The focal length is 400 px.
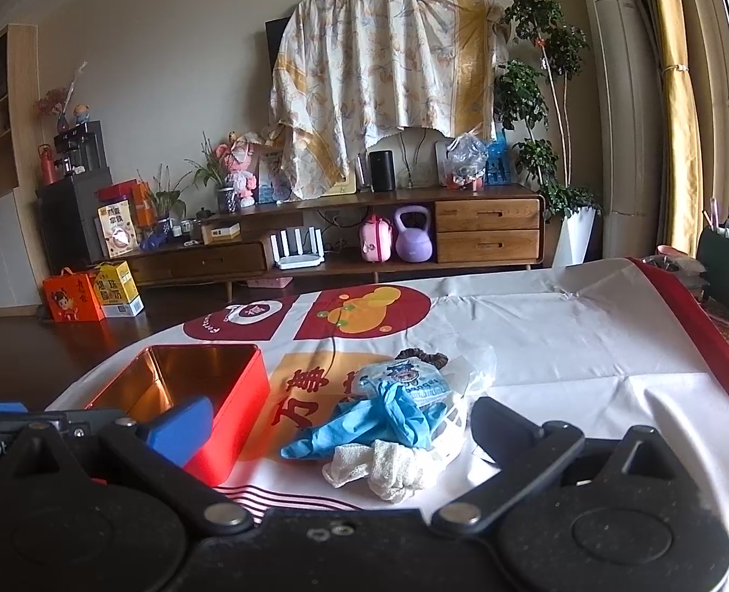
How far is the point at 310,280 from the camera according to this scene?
7.159 ft

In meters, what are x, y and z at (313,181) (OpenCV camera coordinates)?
(-0.257, -0.594, 1.999)

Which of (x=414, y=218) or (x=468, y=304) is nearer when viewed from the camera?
(x=468, y=304)

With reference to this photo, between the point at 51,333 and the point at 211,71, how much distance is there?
1.879 metres

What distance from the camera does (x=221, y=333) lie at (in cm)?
65.6

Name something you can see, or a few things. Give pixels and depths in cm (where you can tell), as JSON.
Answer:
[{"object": "printed pouch", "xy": [407, 383], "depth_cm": 40.1}, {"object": "dark scrunchie", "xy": [420, 355]}, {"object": "blue glove", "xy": [374, 423], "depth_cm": 34.0}, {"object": "white cloth", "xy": [385, 469], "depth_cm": 29.6}]

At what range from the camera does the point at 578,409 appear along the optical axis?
0.382m

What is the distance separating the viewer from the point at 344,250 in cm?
212.5

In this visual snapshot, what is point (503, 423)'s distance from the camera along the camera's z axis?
10.3cm

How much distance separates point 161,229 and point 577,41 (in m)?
2.487

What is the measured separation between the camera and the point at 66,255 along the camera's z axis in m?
2.044

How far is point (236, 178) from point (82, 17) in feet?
6.043

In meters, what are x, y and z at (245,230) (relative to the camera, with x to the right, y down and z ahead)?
(-0.619, -0.342, 2.007)

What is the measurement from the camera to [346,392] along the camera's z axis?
472mm

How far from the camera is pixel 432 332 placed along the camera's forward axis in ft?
1.942

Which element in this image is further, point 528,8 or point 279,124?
point 279,124

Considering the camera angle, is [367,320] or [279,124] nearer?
[367,320]

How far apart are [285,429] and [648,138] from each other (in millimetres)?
1909
